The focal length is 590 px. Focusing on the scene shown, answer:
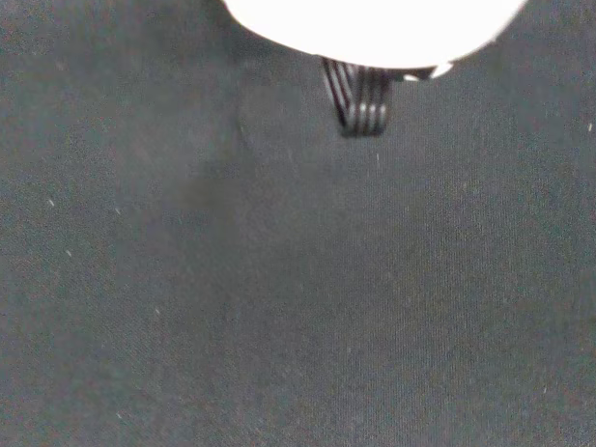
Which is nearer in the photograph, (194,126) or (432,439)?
(432,439)

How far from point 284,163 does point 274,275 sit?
0.037 metres

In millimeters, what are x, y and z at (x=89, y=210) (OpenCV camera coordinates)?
(-69, -4, 198)

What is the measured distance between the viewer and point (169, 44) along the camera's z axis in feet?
0.681

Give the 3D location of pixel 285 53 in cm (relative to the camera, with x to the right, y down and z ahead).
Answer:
(-0.4, -5.8, 20.1)

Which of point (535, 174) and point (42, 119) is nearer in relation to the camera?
point (535, 174)

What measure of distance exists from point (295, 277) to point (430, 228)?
0.045 meters

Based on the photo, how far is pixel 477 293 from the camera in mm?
175

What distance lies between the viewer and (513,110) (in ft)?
0.612

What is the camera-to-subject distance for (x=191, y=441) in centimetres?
17.6

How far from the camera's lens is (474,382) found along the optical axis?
0.557 feet

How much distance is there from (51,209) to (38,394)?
0.196 feet

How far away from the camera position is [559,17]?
19.1cm

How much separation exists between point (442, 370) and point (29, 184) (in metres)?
0.148

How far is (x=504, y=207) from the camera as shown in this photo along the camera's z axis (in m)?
0.180

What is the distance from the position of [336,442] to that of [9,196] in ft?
0.442

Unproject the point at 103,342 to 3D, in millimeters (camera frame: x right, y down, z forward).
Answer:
(-61, 37, 187)

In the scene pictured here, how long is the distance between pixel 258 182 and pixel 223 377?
0.062 metres

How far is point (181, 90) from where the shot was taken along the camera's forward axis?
20.3 centimetres

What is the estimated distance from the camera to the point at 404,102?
0.192 meters
